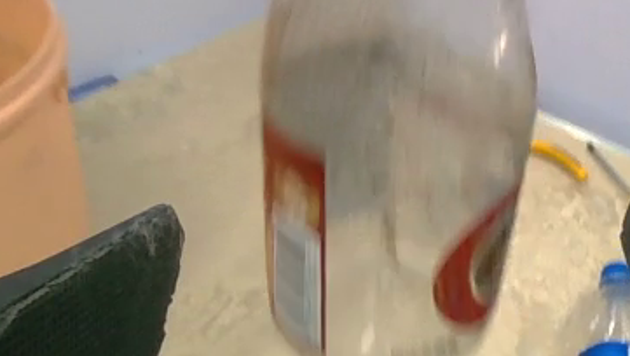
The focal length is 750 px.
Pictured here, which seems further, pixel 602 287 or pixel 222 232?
pixel 222 232

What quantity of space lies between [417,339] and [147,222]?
0.209 ft

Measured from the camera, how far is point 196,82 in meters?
0.87

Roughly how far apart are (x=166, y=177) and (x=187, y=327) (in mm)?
182

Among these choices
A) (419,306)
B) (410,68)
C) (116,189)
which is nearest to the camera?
(410,68)

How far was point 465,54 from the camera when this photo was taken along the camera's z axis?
132 mm

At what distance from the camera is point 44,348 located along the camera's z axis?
4.08 inches

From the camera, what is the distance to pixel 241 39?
0.95 meters

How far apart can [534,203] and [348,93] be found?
23.98 inches

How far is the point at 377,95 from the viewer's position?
13.7 centimetres

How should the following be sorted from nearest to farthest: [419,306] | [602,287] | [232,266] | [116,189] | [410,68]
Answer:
[410,68] → [419,306] → [602,287] → [232,266] → [116,189]

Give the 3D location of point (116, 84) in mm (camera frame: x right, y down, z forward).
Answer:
(-214, -105, 872)

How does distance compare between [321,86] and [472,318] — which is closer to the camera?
[321,86]

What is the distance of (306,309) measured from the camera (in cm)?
16.8

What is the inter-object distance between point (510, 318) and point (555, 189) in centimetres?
17.7

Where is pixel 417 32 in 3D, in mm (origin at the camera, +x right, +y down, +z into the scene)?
(18, -26, 131)

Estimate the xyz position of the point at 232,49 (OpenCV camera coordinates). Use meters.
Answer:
(-0.096, -0.156, 0.929)

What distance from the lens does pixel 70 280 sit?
0.11 metres

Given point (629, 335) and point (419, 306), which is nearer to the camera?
point (419, 306)

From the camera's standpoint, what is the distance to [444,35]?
0.429 feet

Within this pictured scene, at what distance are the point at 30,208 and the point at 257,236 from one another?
24.1cm

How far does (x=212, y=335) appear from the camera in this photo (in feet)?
1.98

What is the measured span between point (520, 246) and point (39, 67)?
0.42m
